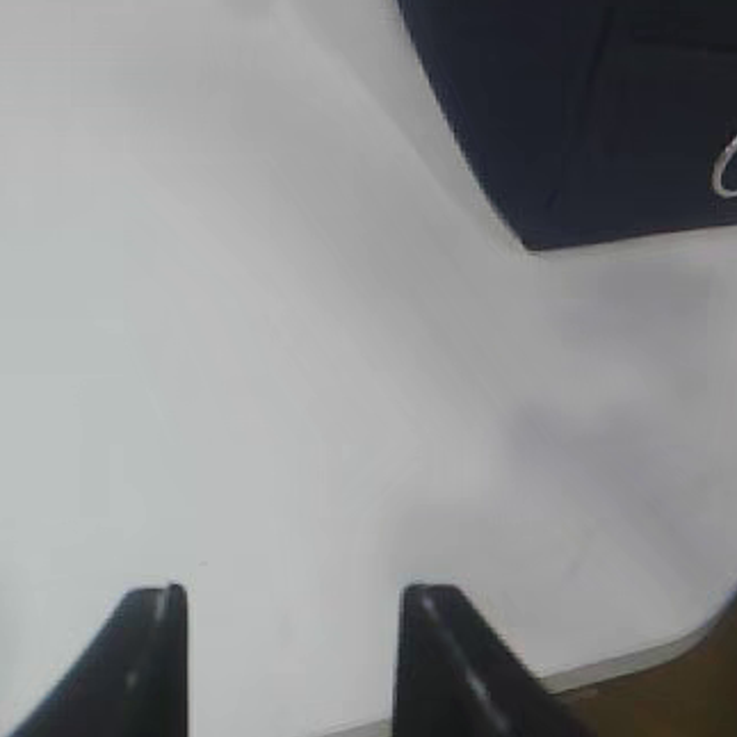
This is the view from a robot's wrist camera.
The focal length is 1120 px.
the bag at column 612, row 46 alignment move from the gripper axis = Right by 11 cm / up by 4 cm
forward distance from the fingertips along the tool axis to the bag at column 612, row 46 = 29 cm
